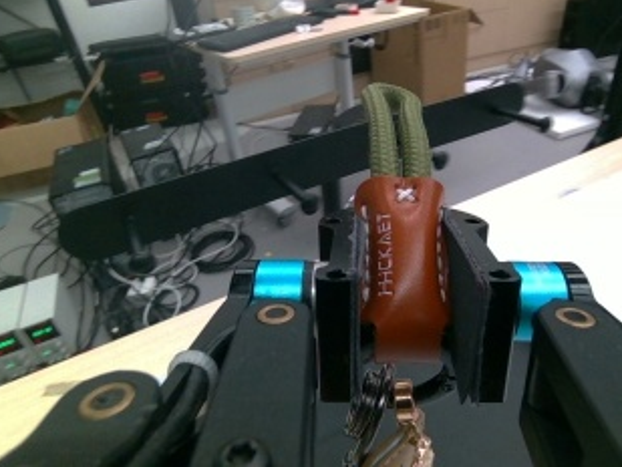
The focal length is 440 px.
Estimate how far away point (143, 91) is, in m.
2.422
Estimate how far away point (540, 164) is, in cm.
199.2
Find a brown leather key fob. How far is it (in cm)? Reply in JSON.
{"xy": [397, 272], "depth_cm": 9.3}
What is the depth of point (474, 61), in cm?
301.4
